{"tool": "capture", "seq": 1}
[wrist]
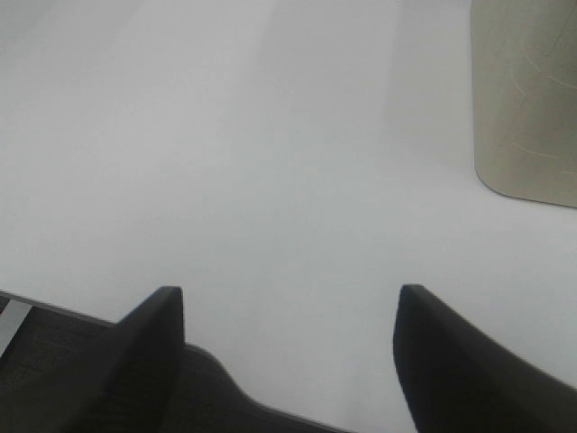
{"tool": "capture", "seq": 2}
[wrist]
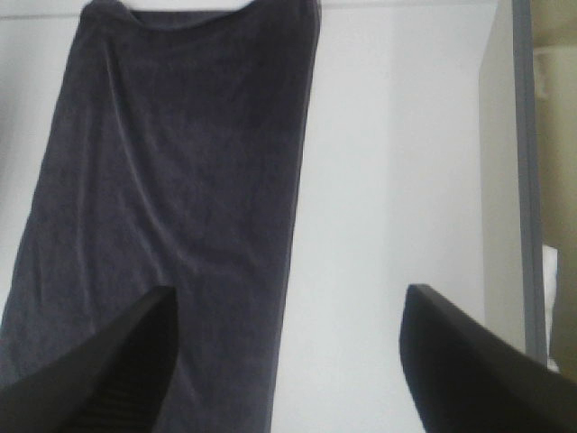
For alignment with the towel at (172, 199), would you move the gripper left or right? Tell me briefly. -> Easy: left.
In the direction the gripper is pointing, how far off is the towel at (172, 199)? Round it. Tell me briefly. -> Close to 0.37 m.
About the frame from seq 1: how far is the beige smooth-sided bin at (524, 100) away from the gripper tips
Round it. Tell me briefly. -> approx 0.26 m
